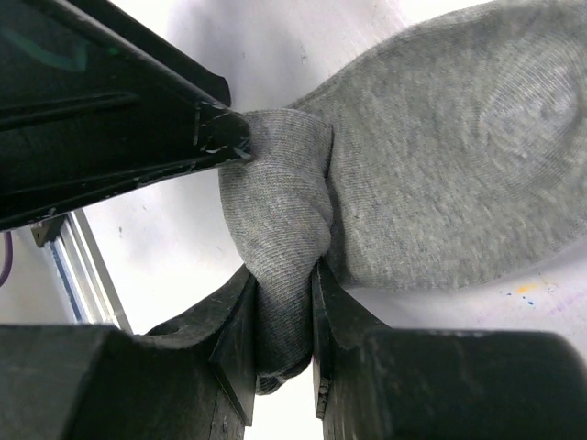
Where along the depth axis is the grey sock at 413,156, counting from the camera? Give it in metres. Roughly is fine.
0.12 meters
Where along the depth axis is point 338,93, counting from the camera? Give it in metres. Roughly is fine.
0.13 meters
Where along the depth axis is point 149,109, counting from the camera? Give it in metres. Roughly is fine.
0.10 meters
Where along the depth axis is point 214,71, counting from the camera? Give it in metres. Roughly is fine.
0.18 meters
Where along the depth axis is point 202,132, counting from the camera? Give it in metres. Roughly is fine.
0.10 meters
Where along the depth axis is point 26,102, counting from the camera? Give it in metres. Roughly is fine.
0.09 meters
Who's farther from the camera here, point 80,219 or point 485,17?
point 80,219
